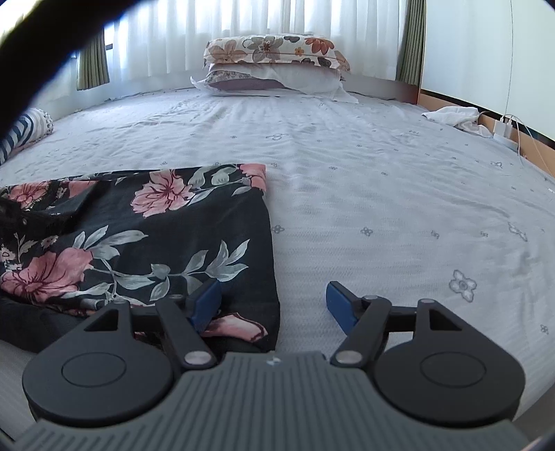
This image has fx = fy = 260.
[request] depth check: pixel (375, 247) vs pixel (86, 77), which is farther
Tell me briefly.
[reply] From the camera's viewpoint, the farther of pixel (375, 247) and pixel (86, 77) is pixel (86, 77).
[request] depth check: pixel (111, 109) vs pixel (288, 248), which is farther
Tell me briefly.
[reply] From the camera's viewpoint, the farther of pixel (111, 109) and pixel (288, 248) is pixel (111, 109).
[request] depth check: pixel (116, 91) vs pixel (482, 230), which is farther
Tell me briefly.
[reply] From the camera's viewpoint, the farther of pixel (116, 91) and pixel (482, 230) is pixel (116, 91).
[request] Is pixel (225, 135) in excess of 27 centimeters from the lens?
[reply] Yes.
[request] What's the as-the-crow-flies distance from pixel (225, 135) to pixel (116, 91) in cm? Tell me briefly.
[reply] As the crow flies, pixel (225, 135) to pixel (116, 91) is 164.3 centimeters.
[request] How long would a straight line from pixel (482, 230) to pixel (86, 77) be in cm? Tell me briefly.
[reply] The Euclidean distance from pixel (482, 230) to pixel (86, 77) measures 206.3 centimeters.
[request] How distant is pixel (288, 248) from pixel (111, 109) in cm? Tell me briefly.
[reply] Going straight from pixel (111, 109) to pixel (288, 248) covers 132.0 centimeters.
